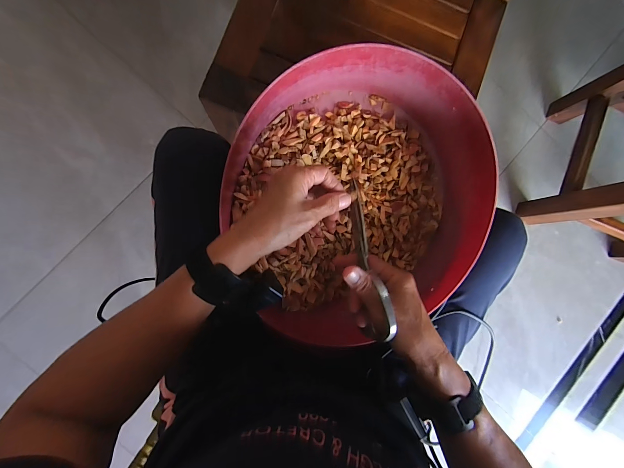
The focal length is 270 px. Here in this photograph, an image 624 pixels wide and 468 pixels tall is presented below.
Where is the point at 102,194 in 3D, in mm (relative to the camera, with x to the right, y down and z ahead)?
(-595, -111, 777)

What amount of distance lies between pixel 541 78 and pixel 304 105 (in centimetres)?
95.3

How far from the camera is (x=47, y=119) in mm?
770

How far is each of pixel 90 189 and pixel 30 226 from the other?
0.190 meters

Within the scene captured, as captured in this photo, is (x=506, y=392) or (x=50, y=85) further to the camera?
(x=506, y=392)

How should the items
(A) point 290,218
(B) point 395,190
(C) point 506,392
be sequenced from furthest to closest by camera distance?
(C) point 506,392
(B) point 395,190
(A) point 290,218

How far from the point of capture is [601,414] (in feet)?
3.072

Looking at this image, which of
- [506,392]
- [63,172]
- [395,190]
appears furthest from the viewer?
[506,392]

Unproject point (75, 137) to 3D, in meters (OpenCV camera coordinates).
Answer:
(-0.674, -0.276, 0.782)

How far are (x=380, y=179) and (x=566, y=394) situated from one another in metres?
1.131

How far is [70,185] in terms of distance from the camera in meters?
0.755

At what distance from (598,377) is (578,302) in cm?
27.6

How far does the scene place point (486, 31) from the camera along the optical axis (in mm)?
471

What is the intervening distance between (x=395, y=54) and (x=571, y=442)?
221.7 centimetres

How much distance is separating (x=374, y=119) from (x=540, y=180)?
0.852 metres

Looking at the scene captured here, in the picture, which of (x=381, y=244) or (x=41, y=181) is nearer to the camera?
(x=381, y=244)

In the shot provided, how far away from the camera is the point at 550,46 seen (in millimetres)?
906

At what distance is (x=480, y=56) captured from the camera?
1.548 ft

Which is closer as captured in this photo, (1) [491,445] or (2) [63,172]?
(1) [491,445]

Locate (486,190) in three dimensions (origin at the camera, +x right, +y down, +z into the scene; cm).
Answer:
(21.6, -5.4, 33.9)

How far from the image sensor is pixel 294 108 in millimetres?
423

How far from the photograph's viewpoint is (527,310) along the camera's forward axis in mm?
894

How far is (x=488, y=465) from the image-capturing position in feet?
0.894
